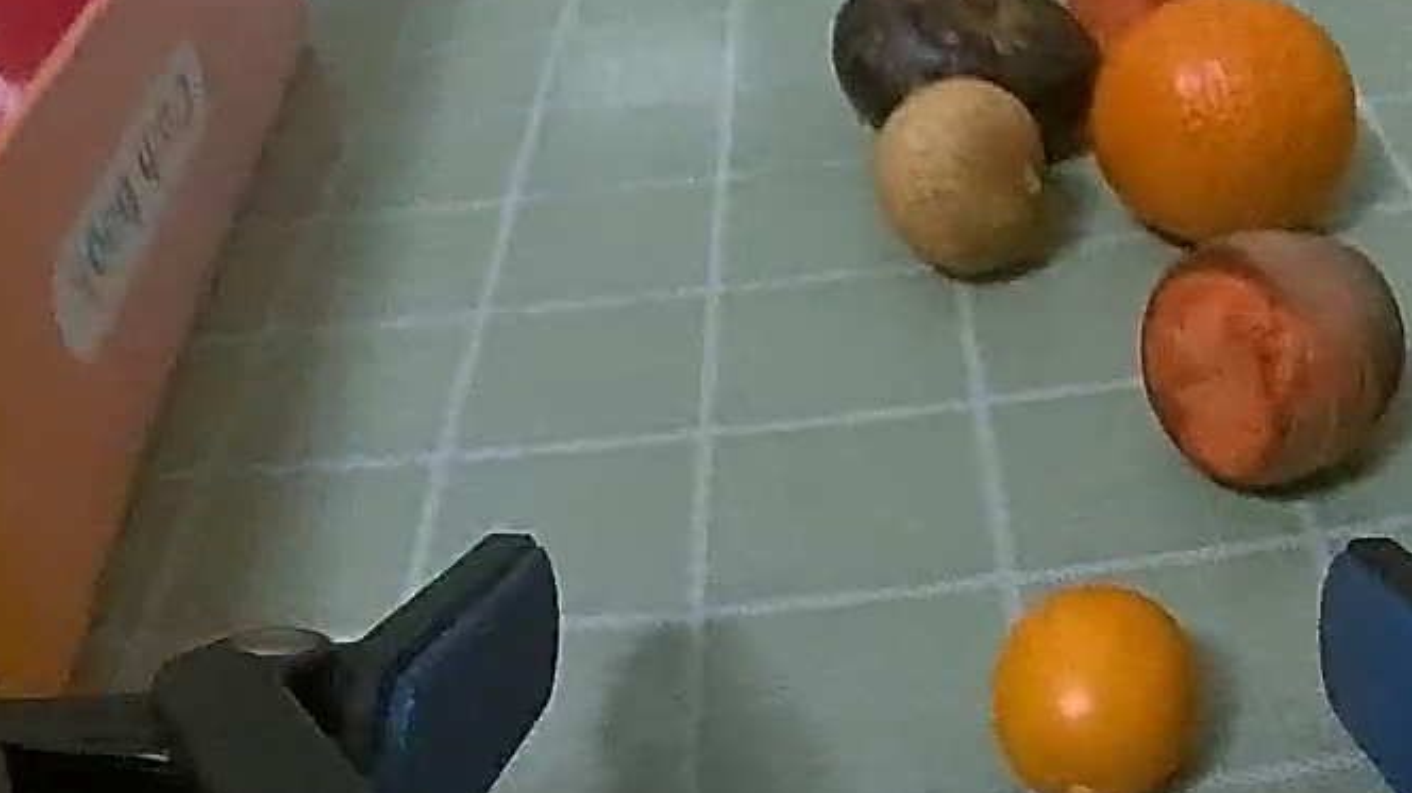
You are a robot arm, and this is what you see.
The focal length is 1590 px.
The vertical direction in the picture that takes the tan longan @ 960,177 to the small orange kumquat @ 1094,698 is down.
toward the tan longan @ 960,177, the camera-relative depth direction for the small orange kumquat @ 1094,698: farther
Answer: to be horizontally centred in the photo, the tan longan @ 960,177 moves left.
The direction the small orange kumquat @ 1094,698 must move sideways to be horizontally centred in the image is left.
